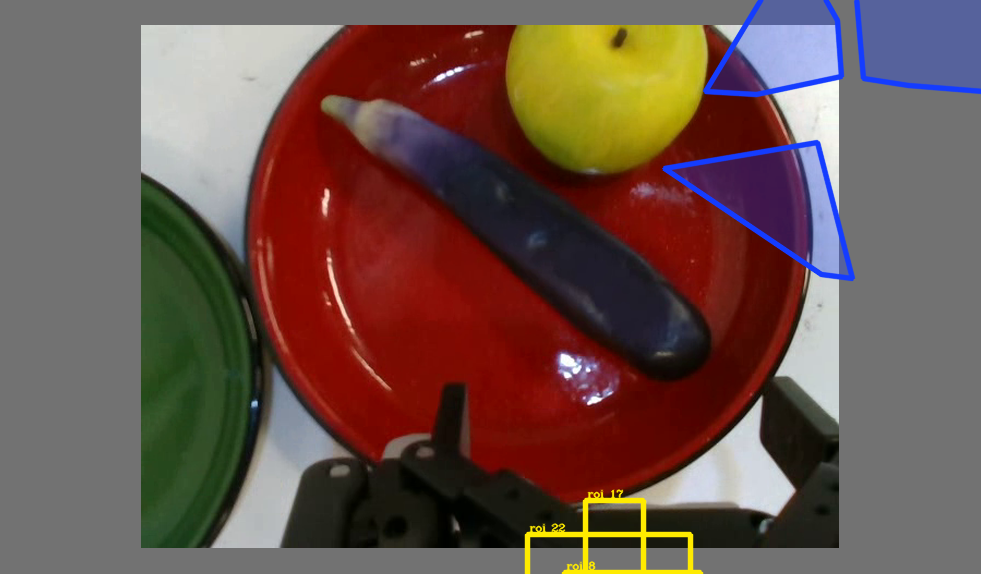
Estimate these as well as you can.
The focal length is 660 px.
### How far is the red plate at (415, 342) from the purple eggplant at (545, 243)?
8.0 cm

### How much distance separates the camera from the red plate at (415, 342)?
31.3 cm

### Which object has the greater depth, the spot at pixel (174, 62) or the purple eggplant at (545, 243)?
the spot at pixel (174, 62)

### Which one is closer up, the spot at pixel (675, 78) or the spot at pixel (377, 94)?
the spot at pixel (675, 78)

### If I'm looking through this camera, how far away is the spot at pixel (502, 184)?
28.9 cm

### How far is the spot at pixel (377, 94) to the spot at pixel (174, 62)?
11.1 cm

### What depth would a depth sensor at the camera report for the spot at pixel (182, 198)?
32.9 cm

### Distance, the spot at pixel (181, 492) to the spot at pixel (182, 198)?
14.0 cm

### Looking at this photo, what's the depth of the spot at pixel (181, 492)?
30.0 cm

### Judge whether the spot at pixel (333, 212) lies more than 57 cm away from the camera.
no

